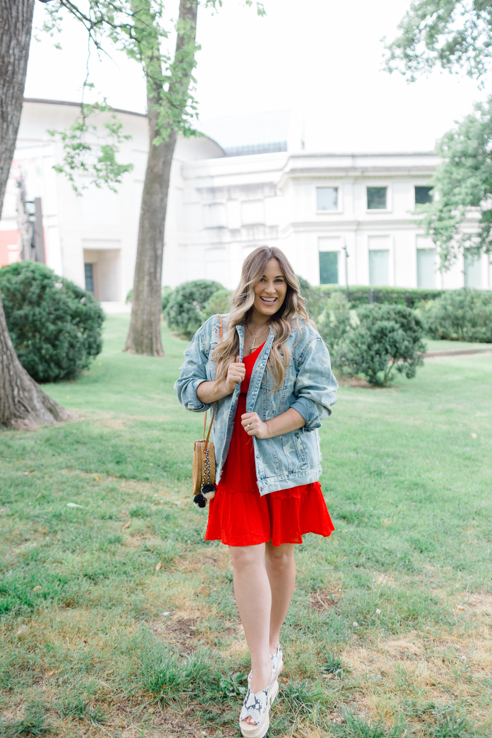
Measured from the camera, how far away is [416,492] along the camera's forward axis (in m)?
5.07

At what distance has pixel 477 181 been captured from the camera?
68.8 feet

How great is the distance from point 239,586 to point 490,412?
7.27m

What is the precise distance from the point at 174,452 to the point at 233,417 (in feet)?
12.5

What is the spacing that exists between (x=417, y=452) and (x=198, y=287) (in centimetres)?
1363

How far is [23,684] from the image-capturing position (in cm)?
251

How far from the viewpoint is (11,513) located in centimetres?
443

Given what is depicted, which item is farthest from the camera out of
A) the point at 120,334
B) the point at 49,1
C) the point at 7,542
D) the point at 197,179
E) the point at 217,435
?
the point at 197,179

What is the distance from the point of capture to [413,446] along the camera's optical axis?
668cm

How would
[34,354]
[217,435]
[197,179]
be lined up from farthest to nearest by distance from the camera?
[197,179] > [34,354] > [217,435]

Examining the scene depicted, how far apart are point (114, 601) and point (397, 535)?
2.10 meters

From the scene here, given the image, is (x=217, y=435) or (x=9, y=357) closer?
(x=217, y=435)

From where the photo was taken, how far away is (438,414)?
8492 mm

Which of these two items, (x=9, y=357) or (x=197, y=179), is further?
(x=197, y=179)

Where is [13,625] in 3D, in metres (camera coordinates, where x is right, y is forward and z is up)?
(-1.21, 2.95, -1.34)

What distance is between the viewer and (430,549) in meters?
3.96

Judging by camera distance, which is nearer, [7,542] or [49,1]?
[7,542]

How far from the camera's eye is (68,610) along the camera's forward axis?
10.3 ft

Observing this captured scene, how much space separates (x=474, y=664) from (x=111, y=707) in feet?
5.50

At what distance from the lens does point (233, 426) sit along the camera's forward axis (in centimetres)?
249

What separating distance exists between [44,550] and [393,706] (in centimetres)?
247

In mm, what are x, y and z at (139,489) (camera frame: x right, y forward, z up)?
(-970, 5160, -1092)

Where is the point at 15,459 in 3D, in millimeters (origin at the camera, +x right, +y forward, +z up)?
(-2291, 5648, -902)
